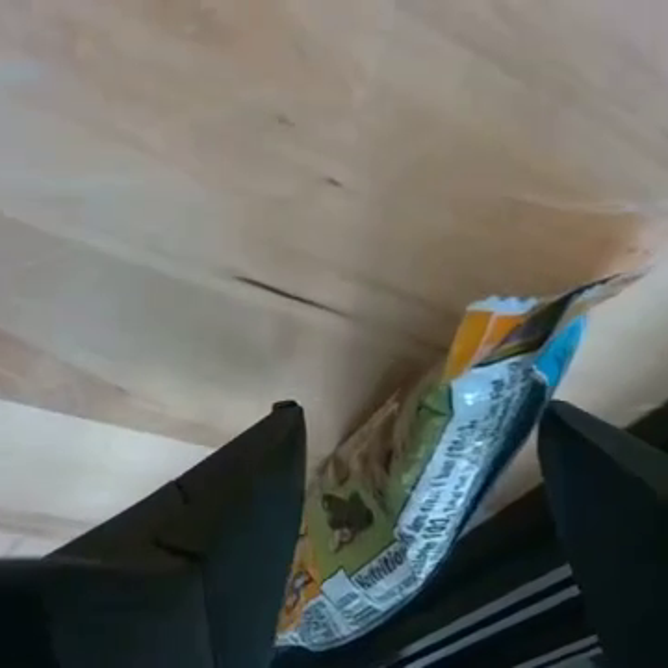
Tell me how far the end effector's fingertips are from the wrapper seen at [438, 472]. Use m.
0.014
